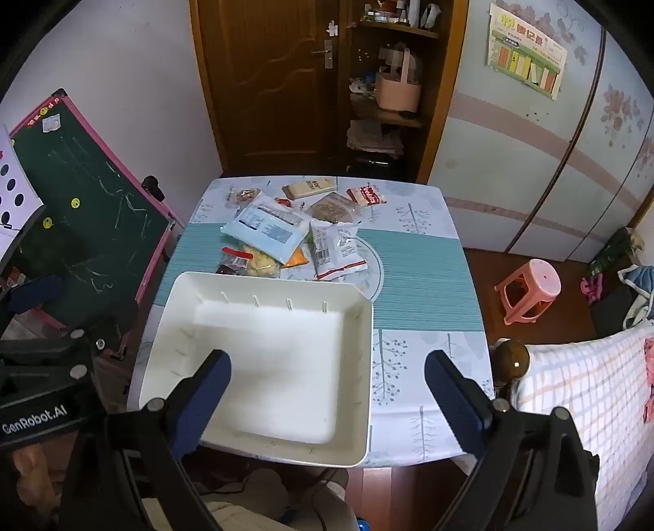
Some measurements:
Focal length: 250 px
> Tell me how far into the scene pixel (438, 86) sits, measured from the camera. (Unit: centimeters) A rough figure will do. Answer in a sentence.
In camera coordinates, pixel (438, 86) has a depth of 63 centimeters.
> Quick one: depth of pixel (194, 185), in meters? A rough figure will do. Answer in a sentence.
Pixel (194, 185) is at a depth of 1.30 meters.
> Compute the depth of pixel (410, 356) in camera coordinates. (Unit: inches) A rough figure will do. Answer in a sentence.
The camera is separated from pixel (410, 356) by 15 inches.
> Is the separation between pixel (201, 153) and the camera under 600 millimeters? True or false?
False
